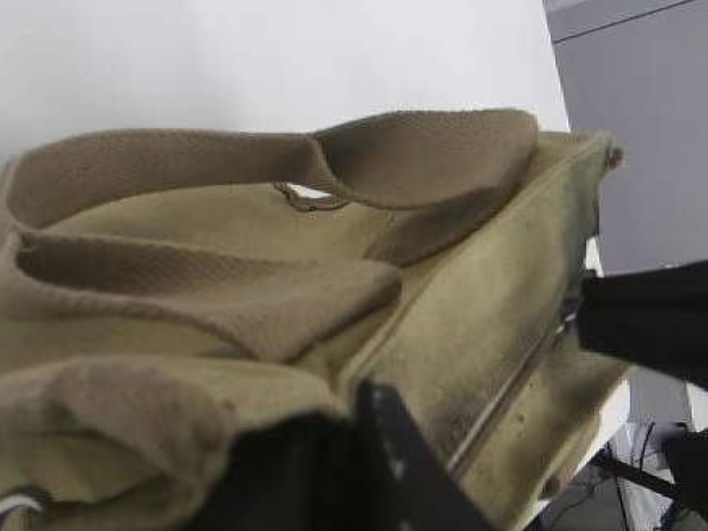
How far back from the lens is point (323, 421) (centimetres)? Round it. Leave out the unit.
10
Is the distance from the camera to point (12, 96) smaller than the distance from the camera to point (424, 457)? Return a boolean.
False
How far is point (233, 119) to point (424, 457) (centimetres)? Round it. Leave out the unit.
35
